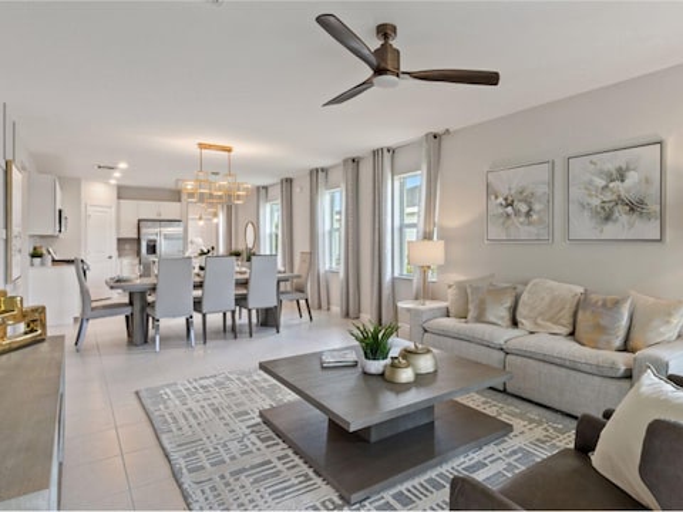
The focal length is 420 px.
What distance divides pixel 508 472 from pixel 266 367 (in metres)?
1.50

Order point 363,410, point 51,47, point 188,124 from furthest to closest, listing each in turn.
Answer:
1. point 188,124
2. point 51,47
3. point 363,410

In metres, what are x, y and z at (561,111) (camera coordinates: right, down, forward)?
(2.05, -1.35, 3.71)

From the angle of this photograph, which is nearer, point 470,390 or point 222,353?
point 470,390

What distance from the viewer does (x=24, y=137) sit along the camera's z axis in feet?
18.2

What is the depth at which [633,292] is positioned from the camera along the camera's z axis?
3080mm

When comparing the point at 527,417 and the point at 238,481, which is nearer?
the point at 238,481

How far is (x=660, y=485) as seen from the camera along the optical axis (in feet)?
2.97

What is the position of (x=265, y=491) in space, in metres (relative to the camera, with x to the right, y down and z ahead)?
(-0.36, 1.14, 2.09)

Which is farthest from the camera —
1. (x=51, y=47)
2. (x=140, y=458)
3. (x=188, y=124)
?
(x=188, y=124)

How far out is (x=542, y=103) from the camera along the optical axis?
380 cm

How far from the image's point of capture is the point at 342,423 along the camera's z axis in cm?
190

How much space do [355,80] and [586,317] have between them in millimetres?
2589

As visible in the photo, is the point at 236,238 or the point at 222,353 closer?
the point at 222,353

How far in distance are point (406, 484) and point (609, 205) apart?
9.25 ft

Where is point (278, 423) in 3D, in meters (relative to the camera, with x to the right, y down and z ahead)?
(-0.38, 1.05, 2.69)

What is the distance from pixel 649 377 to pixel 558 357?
4.94 ft

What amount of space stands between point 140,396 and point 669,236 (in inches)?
168

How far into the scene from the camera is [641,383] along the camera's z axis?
1.37m

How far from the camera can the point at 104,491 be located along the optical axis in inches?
85.7

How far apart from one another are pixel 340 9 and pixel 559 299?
2739mm

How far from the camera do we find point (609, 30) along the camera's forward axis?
2.47 meters

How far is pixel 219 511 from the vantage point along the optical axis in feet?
6.46
